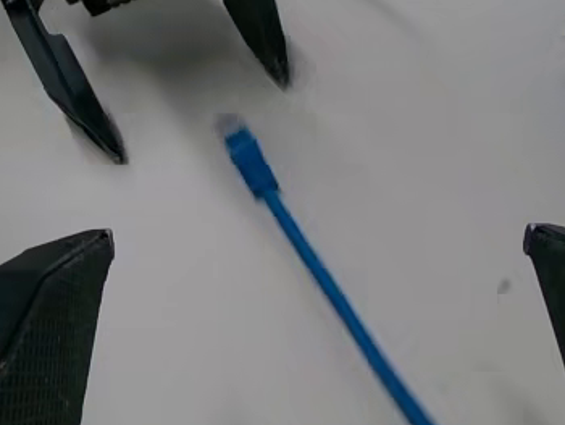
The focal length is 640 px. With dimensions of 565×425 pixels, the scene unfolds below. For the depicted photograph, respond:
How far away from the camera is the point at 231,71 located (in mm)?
277

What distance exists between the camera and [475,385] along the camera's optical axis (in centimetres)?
17.9

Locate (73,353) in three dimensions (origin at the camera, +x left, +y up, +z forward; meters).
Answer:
(0.028, -0.019, 0.084)

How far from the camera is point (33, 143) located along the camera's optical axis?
0.844 ft

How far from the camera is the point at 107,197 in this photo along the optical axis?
0.771 ft

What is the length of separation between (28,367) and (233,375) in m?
0.121

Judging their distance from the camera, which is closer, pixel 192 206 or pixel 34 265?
pixel 34 265

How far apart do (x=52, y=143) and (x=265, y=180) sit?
97 millimetres

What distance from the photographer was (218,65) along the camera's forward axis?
0.280m

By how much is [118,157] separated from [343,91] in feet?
0.312

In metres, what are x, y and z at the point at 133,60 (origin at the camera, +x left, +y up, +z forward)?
(0.068, 0.069, 0.286)

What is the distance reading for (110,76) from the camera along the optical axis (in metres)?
0.280

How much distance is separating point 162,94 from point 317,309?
125mm

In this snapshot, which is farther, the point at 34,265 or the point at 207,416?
the point at 207,416

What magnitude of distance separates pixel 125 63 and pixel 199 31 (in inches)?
1.51

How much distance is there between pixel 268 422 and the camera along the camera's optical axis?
0.577ft

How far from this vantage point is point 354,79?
10.55 inches

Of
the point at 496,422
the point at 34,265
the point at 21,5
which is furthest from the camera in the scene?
the point at 21,5

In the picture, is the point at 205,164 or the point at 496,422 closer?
the point at 496,422

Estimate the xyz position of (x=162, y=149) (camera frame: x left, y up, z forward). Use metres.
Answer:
(0.048, 0.025, 0.250)

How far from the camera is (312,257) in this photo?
0.202 metres

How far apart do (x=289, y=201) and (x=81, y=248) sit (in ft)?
0.458

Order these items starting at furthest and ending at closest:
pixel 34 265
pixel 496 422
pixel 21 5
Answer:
pixel 21 5, pixel 496 422, pixel 34 265
